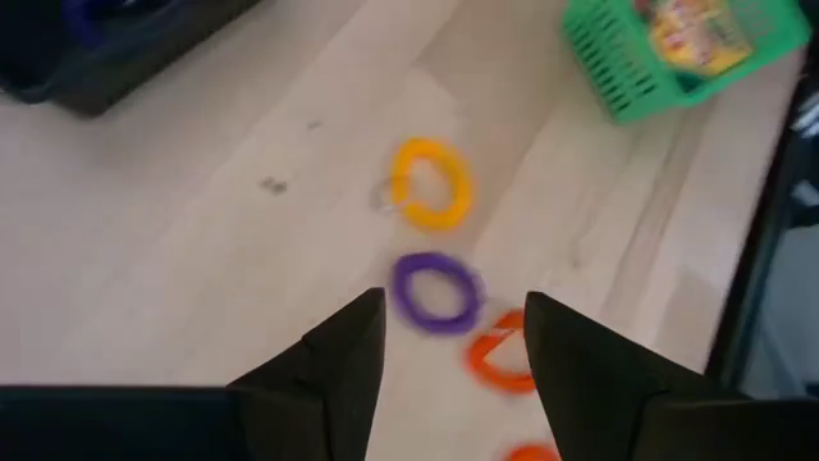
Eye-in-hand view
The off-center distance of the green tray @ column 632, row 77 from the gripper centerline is five inches to the right.
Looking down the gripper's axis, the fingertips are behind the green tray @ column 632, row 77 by eight inches.
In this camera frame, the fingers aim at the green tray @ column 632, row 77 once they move up.
